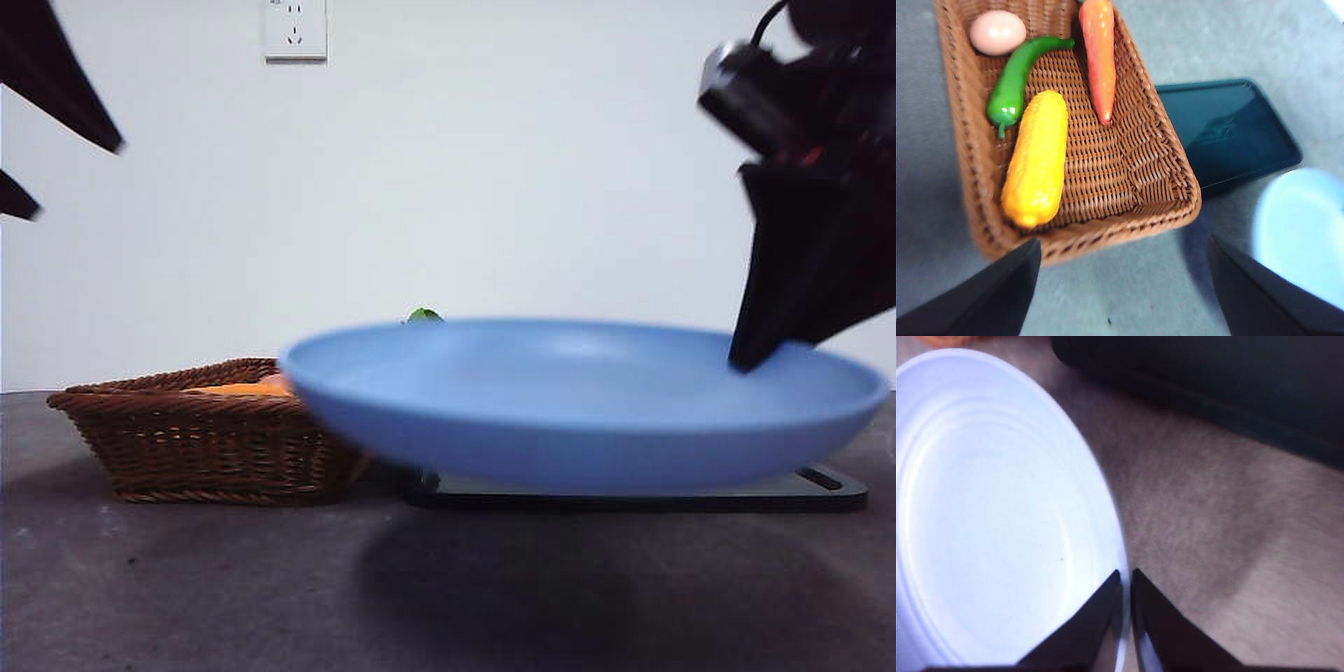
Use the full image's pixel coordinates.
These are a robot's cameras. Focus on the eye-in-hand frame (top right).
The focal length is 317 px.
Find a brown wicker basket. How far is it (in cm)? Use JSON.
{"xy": [1131, 222], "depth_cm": 25.7}
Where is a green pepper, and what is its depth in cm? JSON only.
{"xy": [1015, 81], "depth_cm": 30.7}
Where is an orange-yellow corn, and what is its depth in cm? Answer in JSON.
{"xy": [1036, 157], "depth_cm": 26.1}
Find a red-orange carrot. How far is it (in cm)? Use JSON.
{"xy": [1098, 55], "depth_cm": 35.2}
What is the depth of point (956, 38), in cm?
27.7
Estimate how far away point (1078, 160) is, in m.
0.327
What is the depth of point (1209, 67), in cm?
51.7
